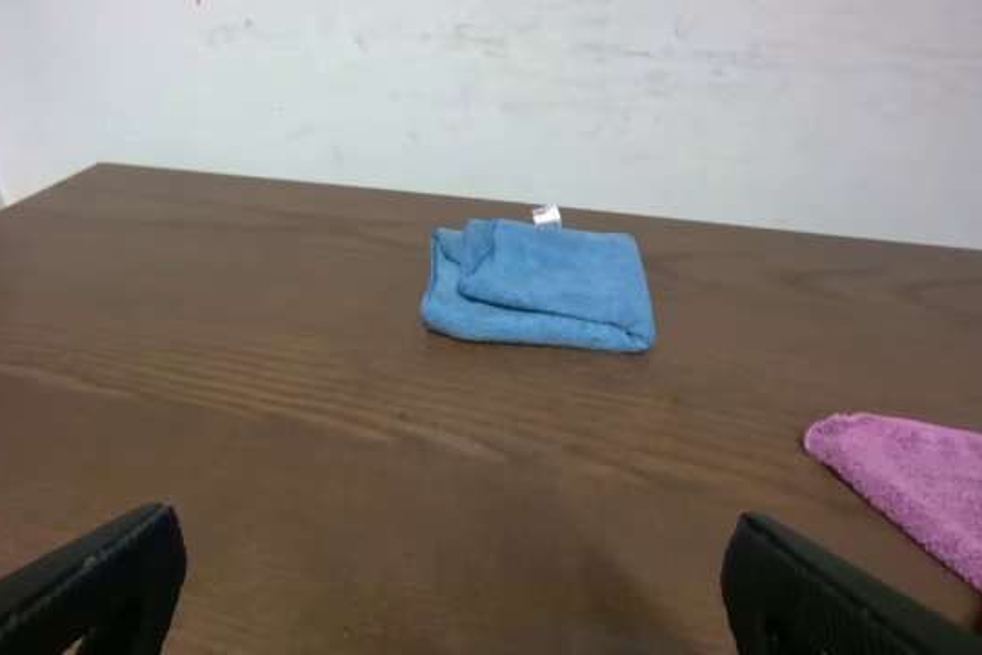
To place the blue cloth seen at (531, 284) at the fluffy purple terry cloth seen at (941, 475), the robot would have to move it horizontally to the right in the image.
Along the image's vertical axis, the fluffy purple terry cloth seen at (941, 475) is displaced from the blue cloth seen at (531, 284) in this direction: down.
